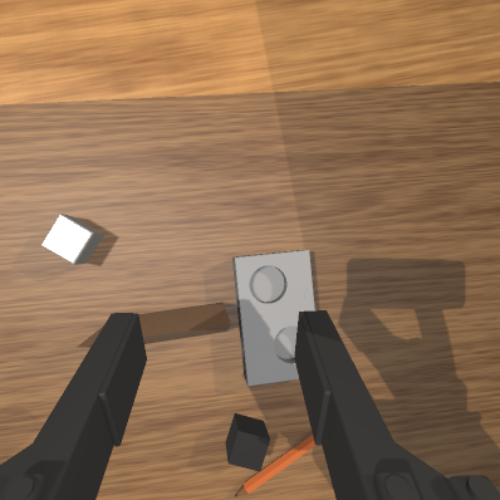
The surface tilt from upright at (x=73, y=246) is 89 deg.
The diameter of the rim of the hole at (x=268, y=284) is 3 centimeters.
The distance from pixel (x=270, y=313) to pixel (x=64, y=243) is 14 centimeters.
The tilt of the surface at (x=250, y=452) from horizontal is 0 deg.
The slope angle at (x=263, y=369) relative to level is 0 deg.
